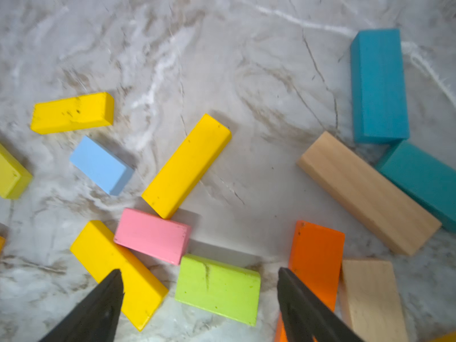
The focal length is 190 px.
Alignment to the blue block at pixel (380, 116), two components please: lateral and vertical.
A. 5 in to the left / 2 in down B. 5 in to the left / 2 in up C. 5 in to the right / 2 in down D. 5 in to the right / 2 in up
D.

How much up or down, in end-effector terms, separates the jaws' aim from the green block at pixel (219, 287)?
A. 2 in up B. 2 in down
B.

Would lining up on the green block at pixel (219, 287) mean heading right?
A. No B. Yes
B.

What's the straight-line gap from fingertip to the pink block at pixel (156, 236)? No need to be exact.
3 in

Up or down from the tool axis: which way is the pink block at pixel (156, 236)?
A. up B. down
B.

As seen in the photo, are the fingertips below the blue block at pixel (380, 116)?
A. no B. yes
B.

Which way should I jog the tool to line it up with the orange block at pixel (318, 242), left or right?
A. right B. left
A.

